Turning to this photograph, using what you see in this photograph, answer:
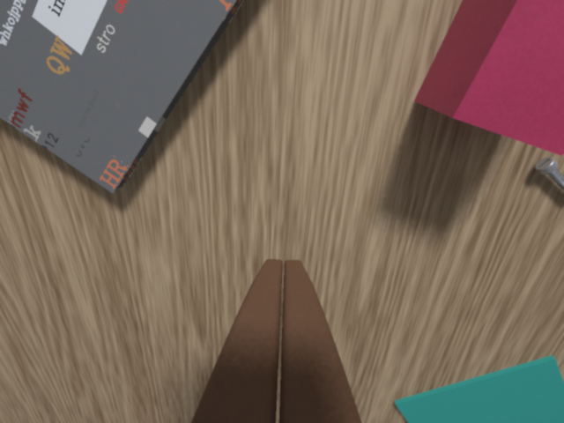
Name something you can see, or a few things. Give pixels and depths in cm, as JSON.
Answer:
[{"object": "bolt", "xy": [551, 169], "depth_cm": 10.7}, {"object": "block", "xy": [503, 70], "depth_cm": 7.2}]

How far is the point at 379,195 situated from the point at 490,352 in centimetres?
10.5

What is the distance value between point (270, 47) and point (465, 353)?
16.5 centimetres

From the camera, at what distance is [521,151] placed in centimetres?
11.0

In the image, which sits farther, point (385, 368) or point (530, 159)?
point (385, 368)

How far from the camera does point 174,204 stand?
12.8 cm

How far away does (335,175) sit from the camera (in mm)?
119

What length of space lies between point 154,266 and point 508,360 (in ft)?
0.582

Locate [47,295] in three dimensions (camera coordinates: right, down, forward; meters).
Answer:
(-0.116, 0.042, 0.156)

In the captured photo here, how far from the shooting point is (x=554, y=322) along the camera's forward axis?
0.472 ft

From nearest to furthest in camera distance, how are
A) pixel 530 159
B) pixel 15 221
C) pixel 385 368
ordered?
pixel 530 159
pixel 15 221
pixel 385 368

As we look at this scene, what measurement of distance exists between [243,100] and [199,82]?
0.052ft

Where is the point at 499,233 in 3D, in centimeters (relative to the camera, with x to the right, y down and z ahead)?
(8.6, 0.9, 12.5)

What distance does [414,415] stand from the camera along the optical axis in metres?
0.177

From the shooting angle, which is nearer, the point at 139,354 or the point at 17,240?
the point at 17,240

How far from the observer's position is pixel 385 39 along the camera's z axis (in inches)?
3.84

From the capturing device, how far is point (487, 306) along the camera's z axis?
0.465 ft

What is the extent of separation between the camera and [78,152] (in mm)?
111
